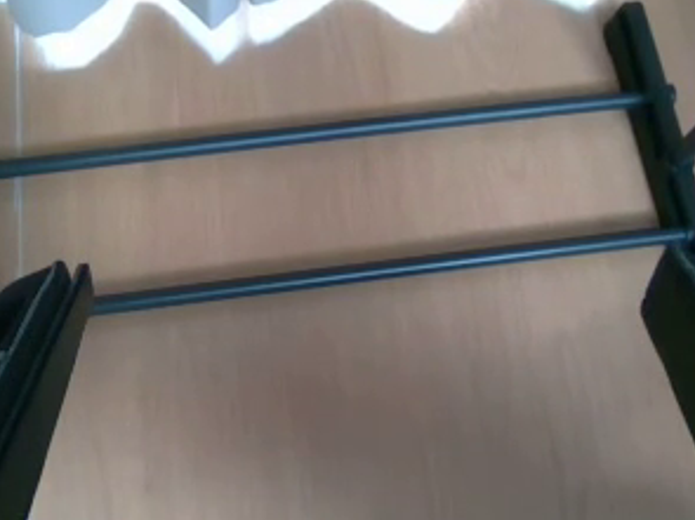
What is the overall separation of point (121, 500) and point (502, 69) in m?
0.634

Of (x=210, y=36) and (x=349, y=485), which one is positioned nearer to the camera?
(x=349, y=485)

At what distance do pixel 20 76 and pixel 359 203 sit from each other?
419 mm

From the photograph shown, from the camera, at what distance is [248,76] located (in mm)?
905

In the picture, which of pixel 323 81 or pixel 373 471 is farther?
pixel 323 81

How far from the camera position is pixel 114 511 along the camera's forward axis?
71.0 cm

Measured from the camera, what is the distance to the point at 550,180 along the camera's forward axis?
0.871 m

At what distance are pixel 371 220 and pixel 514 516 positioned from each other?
1.102ft

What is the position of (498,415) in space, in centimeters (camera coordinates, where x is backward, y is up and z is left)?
(-76.6, -15.3, -14.8)

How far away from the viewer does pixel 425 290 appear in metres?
0.813

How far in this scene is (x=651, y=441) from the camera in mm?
764

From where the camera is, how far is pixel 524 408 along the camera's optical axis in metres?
0.770

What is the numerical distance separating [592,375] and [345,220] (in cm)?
30.1

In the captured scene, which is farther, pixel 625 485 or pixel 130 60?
pixel 130 60

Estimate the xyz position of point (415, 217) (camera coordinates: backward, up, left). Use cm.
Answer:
(-84.4, 4.6, -7.1)

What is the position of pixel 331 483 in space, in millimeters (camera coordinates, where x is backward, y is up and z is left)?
(-731, -214, 17)

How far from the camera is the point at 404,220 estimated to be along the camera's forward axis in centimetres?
84.3

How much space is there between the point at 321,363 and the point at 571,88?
0.438m

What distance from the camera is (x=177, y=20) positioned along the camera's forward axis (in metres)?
0.927

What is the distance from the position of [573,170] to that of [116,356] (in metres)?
0.531

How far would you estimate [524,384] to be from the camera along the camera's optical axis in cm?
78.0
